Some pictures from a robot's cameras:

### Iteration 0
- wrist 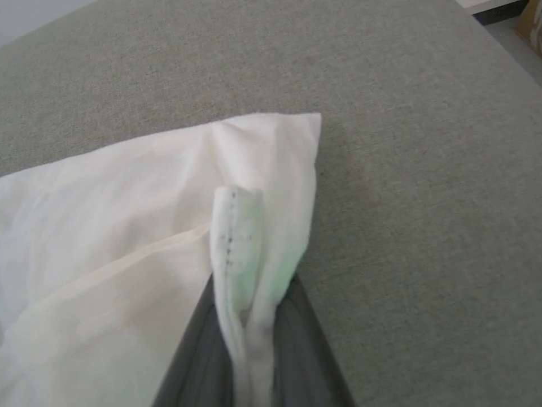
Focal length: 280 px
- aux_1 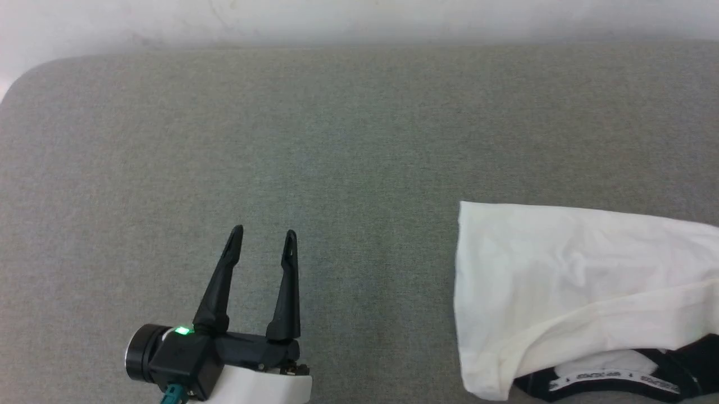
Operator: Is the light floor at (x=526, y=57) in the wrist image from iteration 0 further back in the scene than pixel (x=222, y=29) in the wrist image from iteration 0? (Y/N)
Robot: Y

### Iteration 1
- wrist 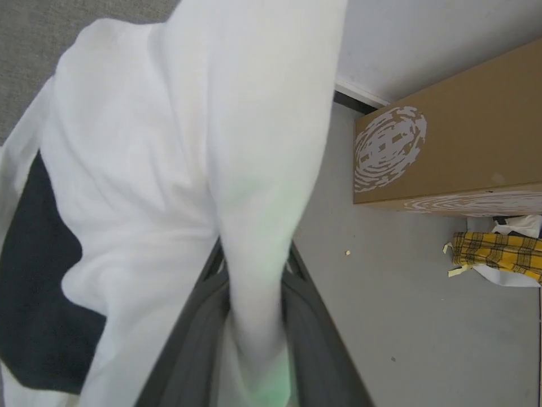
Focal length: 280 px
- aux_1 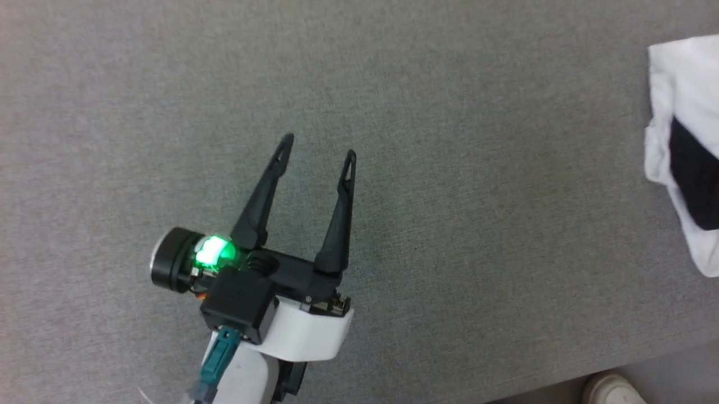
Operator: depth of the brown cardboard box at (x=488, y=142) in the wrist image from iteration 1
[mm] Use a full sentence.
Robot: The brown cardboard box at (x=488, y=142) in the wrist image from iteration 1 lies at roughly 515 mm from the camera.
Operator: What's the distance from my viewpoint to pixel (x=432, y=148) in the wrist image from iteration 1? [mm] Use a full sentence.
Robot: The estimated depth of pixel (x=432, y=148) in the wrist image from iteration 1 from the camera is 604 mm.
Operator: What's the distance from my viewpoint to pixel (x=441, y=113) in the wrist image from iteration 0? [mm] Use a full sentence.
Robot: The distance from the camera to pixel (x=441, y=113) in the wrist image from iteration 0 is 171 mm.
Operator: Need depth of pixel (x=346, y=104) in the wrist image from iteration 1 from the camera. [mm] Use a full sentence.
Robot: The distance between the lens and pixel (x=346, y=104) in the wrist image from iteration 1 is 784 mm.
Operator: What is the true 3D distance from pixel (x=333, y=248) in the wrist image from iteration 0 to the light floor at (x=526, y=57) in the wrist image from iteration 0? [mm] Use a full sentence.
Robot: The segment joining pixel (x=333, y=248) in the wrist image from iteration 0 and the light floor at (x=526, y=57) in the wrist image from iteration 0 has a length of 753 mm.
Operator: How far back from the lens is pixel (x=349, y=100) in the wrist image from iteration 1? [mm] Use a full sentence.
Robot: Measured from the camera, pixel (x=349, y=100) in the wrist image from iteration 1 is 770 mm away.
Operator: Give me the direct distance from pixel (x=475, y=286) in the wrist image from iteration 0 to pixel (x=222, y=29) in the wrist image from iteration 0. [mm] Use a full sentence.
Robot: Between pixel (x=475, y=286) in the wrist image from iteration 0 and pixel (x=222, y=29) in the wrist image from iteration 0, the distance is 242 mm.
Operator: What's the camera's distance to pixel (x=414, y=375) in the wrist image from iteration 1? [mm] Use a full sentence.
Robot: Looking through the camera, pixel (x=414, y=375) in the wrist image from iteration 1 is about 837 mm away.
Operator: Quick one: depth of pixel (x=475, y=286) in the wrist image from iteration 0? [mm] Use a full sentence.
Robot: Looking through the camera, pixel (x=475, y=286) in the wrist image from iteration 0 is about 133 mm away.
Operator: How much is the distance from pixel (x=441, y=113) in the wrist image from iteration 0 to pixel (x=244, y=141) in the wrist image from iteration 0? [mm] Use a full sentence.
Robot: The distance from pixel (x=441, y=113) in the wrist image from iteration 0 to pixel (x=244, y=141) in the wrist image from iteration 0 is 121 mm.
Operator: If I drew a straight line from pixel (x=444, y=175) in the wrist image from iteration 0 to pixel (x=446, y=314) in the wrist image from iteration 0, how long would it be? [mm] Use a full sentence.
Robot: From pixel (x=444, y=175) in the wrist image from iteration 0 to pixel (x=446, y=314) in the wrist image from iteration 0 it is 71 mm.
